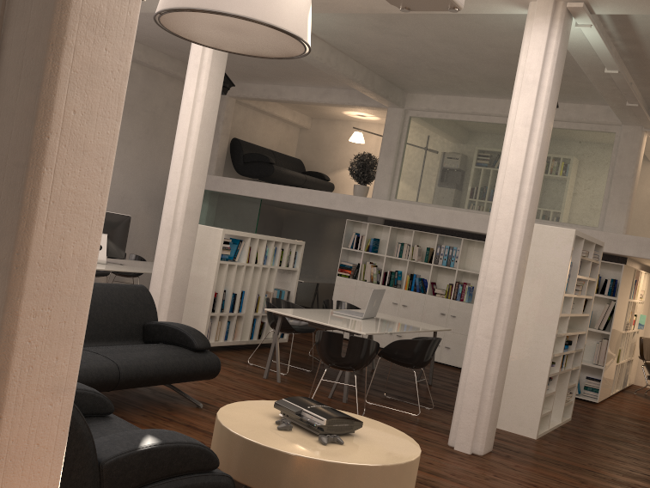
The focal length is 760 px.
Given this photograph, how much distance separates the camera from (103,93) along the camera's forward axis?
299 cm

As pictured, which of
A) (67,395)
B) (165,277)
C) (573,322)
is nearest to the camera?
(67,395)

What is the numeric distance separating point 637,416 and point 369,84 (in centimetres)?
764

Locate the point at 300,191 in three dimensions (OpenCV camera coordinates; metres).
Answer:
(-0.53, -1.12, 16.20)

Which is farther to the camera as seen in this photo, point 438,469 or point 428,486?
point 438,469

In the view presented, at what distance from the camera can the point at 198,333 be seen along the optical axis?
330 inches

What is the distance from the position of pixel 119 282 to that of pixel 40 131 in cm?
1458

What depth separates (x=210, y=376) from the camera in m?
8.26

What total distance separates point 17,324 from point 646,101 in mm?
12751

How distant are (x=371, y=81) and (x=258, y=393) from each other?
7.45 metres

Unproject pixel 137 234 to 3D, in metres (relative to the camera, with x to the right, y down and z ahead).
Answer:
(-4.23, -0.22, 17.14)

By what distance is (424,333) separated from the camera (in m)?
15.0

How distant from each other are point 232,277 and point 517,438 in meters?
4.86

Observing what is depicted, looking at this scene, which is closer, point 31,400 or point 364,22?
point 31,400

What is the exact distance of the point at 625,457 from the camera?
9.54 meters

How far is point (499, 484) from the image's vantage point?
24.1 feet

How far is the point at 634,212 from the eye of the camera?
17.4m

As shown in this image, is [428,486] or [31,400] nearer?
[31,400]

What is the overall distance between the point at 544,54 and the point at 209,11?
13.1 feet

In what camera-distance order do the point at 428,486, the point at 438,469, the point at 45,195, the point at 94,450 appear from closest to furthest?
1. the point at 45,195
2. the point at 94,450
3. the point at 428,486
4. the point at 438,469

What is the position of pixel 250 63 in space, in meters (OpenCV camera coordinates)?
(-1.55, -3.76, 15.88)

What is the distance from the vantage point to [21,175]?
9.20 ft

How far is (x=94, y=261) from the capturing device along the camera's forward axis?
3.09 metres
